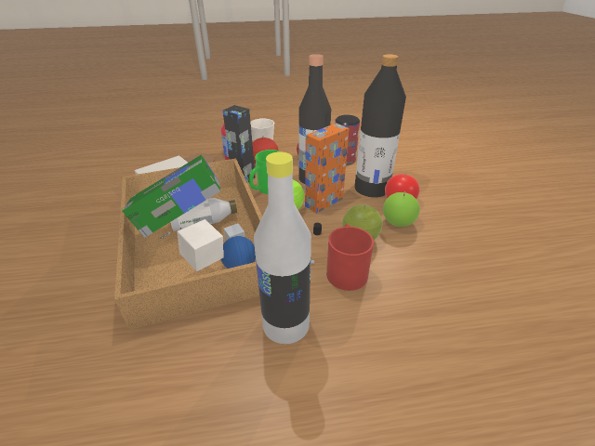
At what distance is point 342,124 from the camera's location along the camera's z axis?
3.099 ft

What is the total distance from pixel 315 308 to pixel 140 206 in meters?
0.356

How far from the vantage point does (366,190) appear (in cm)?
88.2

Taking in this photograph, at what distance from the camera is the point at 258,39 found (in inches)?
91.89

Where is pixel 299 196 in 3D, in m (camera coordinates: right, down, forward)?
(0.005, -0.058, 0.797)

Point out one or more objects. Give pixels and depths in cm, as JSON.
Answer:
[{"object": "box", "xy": [325, 166], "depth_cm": 77.8}, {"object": "bottle", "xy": [379, 129], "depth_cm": 78.2}, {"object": "mug", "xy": [349, 266], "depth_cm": 61.4}]

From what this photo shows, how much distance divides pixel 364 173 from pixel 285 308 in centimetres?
45.5

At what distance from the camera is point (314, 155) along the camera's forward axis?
0.753 metres

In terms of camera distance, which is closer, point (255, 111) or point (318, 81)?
point (318, 81)

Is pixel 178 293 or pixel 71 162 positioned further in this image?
pixel 71 162

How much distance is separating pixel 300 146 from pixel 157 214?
0.386 meters

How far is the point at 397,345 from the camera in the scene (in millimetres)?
562

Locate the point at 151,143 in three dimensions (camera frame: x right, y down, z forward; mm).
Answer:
(-456, -247, 1133)

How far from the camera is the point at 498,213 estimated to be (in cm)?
83.3

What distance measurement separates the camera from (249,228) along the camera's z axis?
31.11 inches

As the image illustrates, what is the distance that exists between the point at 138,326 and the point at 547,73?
1.996 metres

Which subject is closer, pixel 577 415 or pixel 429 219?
pixel 577 415

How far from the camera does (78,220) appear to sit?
0.820 meters
